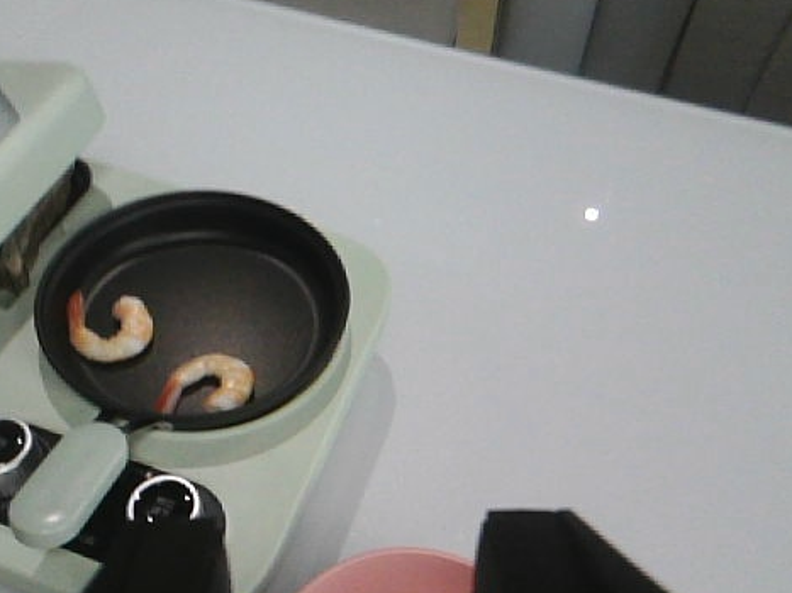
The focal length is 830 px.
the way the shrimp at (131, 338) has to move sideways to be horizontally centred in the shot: right.
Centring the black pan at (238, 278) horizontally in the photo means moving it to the right.
